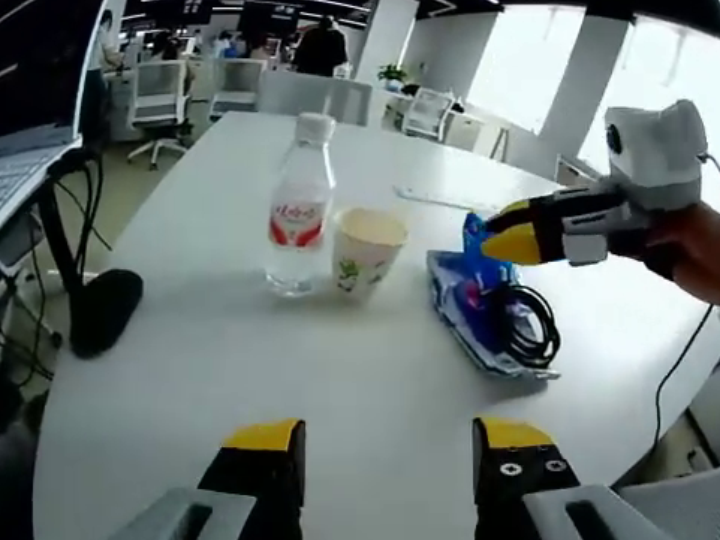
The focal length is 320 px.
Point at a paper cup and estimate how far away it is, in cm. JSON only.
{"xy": [361, 255], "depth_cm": 28.6}
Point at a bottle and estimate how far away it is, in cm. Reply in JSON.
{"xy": [301, 199], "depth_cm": 24.1}
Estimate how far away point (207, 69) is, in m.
2.376
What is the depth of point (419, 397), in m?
0.259
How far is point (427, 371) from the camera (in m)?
0.284
